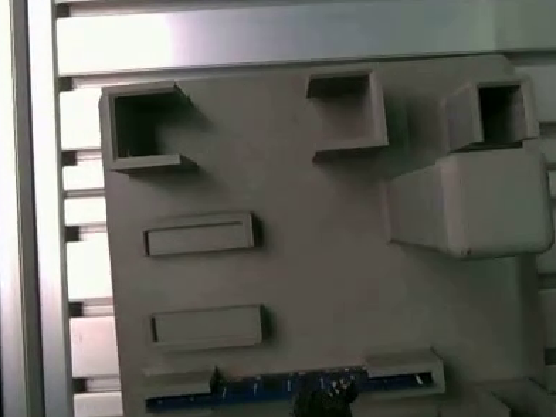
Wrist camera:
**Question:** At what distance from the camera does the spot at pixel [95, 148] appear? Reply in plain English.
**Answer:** I'd estimate 0.298m.

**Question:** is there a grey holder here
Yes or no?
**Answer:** yes

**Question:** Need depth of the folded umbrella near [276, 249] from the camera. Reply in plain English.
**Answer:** I can't answer that: there isn't a folded umbrella in the photo.

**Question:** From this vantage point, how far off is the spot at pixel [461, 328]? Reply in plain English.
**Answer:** The depth is 0.288m.

